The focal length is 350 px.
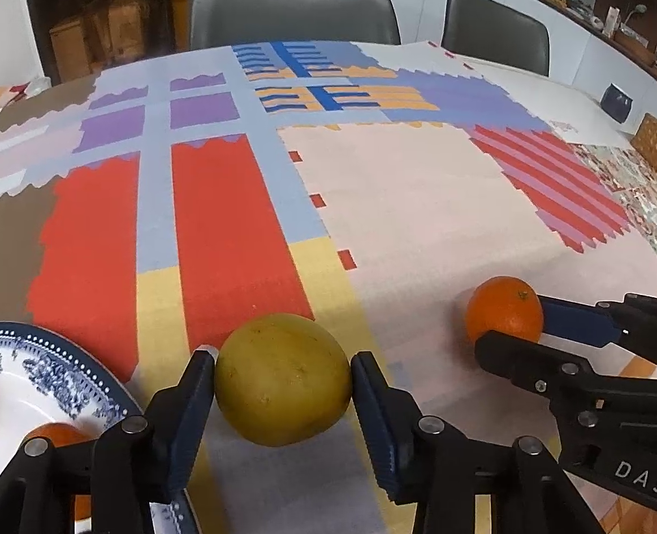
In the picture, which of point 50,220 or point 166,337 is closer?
point 166,337

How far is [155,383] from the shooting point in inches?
5.33

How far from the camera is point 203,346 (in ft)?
0.49

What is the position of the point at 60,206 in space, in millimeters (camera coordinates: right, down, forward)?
(-188, -45, 190)

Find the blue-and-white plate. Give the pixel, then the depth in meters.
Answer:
(21, 331), 0.120 meters

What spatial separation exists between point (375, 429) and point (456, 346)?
0.10 m

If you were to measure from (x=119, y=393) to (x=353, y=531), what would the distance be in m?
0.11

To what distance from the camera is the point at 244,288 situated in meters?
0.17

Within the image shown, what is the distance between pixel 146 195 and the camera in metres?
0.21

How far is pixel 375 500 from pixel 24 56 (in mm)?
1616

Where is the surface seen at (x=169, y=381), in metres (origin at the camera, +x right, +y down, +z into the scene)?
(-0.070, 0.052, 0.137)

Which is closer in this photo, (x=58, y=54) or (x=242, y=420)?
(x=242, y=420)

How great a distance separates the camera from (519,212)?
0.25 m

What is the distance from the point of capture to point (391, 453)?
2.91 inches

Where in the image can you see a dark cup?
(616, 101)

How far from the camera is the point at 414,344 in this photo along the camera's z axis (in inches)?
6.62

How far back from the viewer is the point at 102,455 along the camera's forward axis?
57mm

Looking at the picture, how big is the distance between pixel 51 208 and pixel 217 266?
143 mm

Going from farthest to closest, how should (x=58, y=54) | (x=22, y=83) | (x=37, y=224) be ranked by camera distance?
1. (x=22, y=83)
2. (x=58, y=54)
3. (x=37, y=224)

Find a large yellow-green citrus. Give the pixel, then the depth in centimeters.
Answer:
[280,389], 10.0 centimeters
